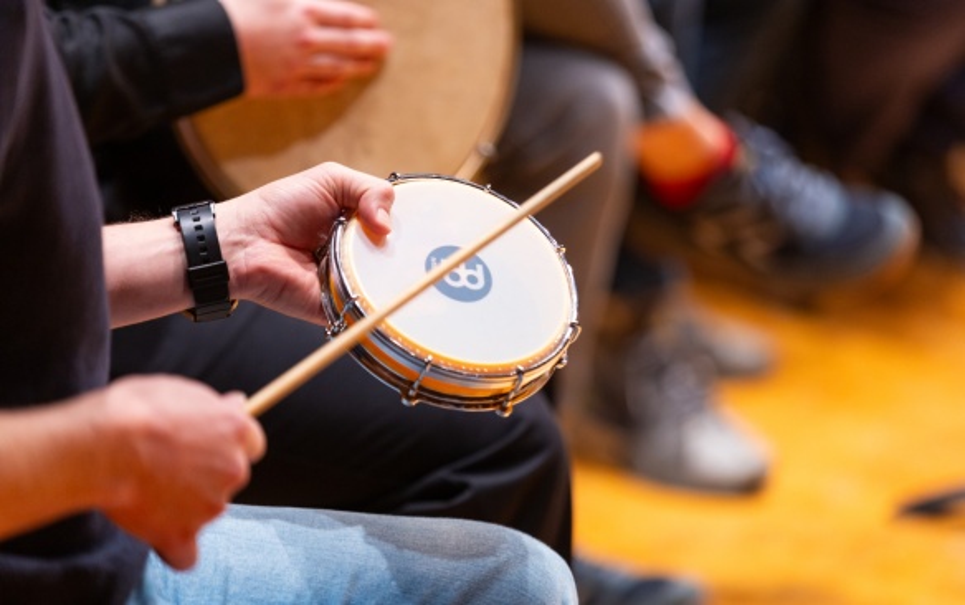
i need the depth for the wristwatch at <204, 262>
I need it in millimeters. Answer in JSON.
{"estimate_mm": 1128}
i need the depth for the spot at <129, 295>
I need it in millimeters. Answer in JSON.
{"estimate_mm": 1136}
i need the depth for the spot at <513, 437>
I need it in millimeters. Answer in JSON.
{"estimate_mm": 1302}
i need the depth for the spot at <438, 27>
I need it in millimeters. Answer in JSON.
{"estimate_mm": 1400}
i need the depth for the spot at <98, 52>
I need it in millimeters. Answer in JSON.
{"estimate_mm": 1297}
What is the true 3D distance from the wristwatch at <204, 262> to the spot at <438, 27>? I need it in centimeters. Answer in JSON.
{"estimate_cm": 35.6}
